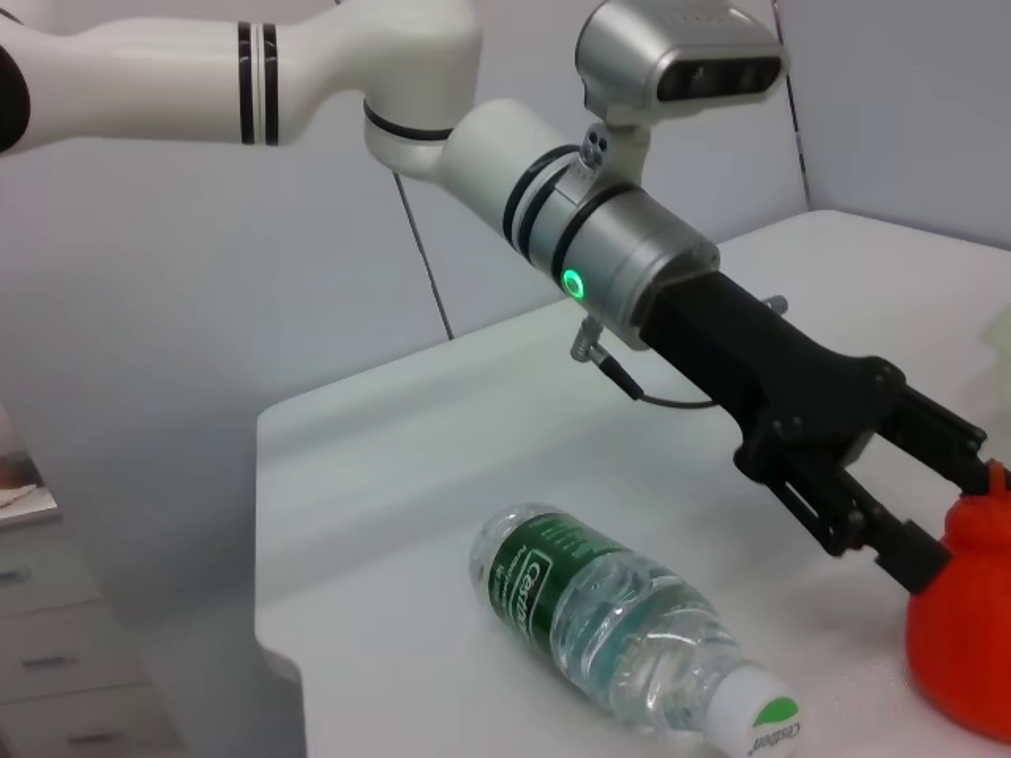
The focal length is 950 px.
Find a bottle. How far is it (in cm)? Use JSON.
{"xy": [632, 624], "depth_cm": 37.2}
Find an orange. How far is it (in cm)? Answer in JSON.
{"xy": [972, 634], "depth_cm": 33.2}
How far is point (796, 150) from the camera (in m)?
1.002
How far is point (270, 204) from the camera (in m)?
0.861
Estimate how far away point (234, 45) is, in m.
0.425
